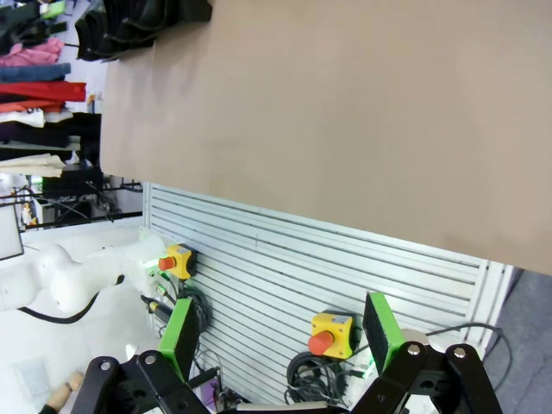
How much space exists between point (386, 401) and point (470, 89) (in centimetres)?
36.5

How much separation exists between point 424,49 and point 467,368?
0.38m

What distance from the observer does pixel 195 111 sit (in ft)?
1.98

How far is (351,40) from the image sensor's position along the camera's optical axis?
15.40 inches

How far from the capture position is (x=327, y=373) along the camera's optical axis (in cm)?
61.4

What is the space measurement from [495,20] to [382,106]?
203mm

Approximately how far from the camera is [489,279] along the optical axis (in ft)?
1.40

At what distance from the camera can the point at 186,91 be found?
2.014 ft

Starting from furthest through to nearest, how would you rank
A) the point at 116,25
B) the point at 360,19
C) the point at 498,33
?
the point at 116,25 > the point at 360,19 > the point at 498,33

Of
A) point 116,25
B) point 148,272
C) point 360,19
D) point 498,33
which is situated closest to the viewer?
point 498,33

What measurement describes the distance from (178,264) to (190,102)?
0.45 meters

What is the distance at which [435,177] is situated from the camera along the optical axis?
1.159ft

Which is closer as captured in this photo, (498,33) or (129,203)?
(498,33)

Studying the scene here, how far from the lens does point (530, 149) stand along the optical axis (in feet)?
0.90

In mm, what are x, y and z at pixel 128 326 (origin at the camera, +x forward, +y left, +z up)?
(1038, 559, -427)

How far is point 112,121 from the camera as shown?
0.85m

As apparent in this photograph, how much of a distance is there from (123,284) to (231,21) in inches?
37.74

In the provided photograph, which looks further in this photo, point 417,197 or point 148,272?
point 148,272

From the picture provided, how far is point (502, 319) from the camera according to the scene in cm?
98.8

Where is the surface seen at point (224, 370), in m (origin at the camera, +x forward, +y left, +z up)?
(0.877, 0.160, -0.486)

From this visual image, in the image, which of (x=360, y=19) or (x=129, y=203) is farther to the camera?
(x=129, y=203)

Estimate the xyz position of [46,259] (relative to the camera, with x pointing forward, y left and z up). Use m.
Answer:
(0.667, 0.611, -0.122)

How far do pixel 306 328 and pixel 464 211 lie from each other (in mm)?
453
